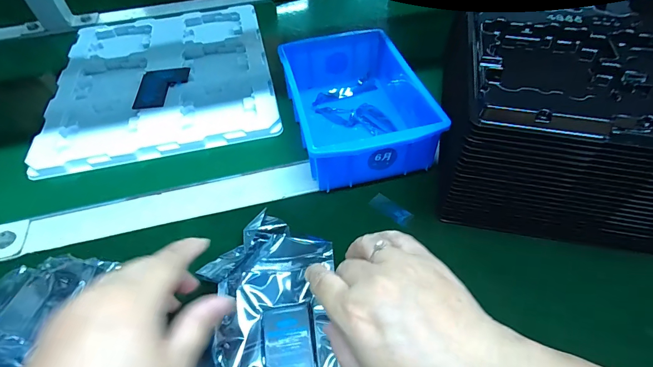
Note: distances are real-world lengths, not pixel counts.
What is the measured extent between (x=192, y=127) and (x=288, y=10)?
362mm

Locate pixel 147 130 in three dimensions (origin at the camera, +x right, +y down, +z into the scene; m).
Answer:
(-0.209, -0.061, 0.430)

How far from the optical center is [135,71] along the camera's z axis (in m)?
0.526

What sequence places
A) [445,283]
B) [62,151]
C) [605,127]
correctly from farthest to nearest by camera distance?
1. [62,151]
2. [605,127]
3. [445,283]

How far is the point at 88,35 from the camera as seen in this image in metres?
0.585

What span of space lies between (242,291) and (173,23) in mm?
506

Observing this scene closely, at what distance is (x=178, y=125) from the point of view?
1.438 feet

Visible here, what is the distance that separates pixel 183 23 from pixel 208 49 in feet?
0.332

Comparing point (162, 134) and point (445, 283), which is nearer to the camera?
point (445, 283)

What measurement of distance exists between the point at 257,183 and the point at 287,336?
167mm

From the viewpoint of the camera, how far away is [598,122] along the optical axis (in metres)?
0.248

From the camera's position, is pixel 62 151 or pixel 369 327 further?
pixel 62 151

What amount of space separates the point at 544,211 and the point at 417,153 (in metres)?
0.119

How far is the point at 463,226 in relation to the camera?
337 millimetres

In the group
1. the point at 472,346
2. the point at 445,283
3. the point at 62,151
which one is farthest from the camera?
the point at 62,151

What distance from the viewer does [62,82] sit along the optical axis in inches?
19.72

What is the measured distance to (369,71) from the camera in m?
0.490

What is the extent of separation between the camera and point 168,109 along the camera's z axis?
0.453 m

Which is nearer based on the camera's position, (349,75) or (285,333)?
(285,333)

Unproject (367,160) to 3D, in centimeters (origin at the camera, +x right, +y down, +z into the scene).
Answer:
(3.9, -2.1, 35.0)

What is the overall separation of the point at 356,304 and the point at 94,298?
136 millimetres

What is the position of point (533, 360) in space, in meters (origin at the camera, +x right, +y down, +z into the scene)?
(0.098, 0.084, 0.175)

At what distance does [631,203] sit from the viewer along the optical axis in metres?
0.281
